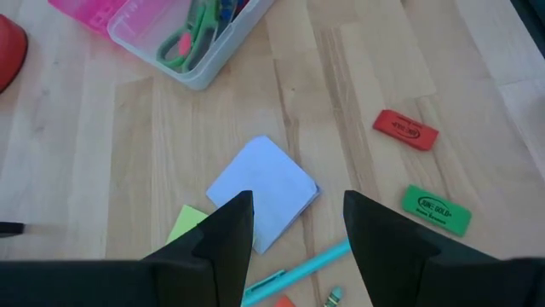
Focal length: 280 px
After rotating this photo by 180 degrees, is the teal pen at <284, 278> to the right or left of the green block at <428, 205>? right
Between the green block at <428, 205> and the image centre, which has the larger pixel x-coordinate, the object or the centre? the object
Sorting by position in the frame with the highest in the image listed first, which of the red block at <415, 133> or the teal pen at <284, 278> comes first? the red block
If the robot grabbed the red block at <415, 133> when it meant to grab the teal pen at <284, 278>, did it err to the right or left? right
Rejecting the object shown higher in the frame, which of the green block at <428, 205> or the red block at <415, 133> would be chosen? the green block
